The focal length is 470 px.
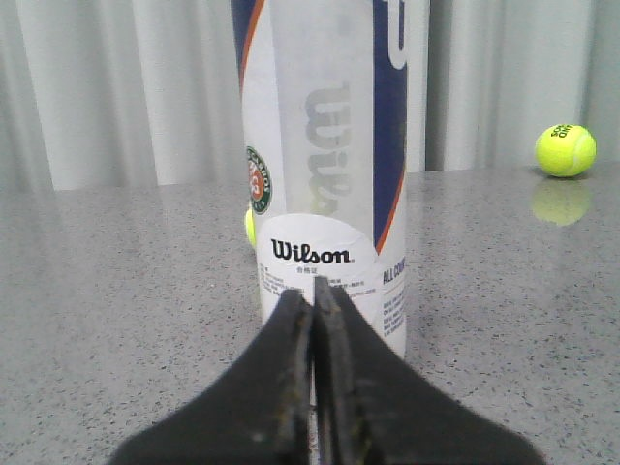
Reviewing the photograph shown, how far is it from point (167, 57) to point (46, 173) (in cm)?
23.7

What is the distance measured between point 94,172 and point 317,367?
64.0 centimetres

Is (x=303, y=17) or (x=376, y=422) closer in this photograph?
(x=376, y=422)

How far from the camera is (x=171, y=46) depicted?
610 mm

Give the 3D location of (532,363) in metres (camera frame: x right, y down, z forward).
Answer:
(0.121, 0.083, 0.261)

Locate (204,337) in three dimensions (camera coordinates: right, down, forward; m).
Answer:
(-0.067, 0.080, 0.302)

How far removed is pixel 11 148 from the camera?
66.6cm

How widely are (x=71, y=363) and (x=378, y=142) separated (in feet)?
0.740

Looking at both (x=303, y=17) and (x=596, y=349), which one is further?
(x=596, y=349)

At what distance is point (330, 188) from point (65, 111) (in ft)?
1.825

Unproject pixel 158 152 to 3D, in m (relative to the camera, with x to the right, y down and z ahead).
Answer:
(-0.207, -0.079, 0.648)

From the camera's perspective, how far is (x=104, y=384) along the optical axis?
0.263 metres

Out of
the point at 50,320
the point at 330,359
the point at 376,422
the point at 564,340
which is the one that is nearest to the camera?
the point at 376,422

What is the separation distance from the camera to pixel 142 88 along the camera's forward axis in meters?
0.625

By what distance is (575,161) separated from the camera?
56.7 cm

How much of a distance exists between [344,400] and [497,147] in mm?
681

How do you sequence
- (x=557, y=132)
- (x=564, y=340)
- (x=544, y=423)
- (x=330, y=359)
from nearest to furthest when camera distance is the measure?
(x=330, y=359) → (x=544, y=423) → (x=564, y=340) → (x=557, y=132)

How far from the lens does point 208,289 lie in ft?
1.188

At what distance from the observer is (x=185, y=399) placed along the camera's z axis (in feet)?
0.814

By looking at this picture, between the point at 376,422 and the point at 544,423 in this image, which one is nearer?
the point at 376,422

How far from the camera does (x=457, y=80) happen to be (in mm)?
631

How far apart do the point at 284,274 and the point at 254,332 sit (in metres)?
0.108

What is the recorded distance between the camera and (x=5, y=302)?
0.361m
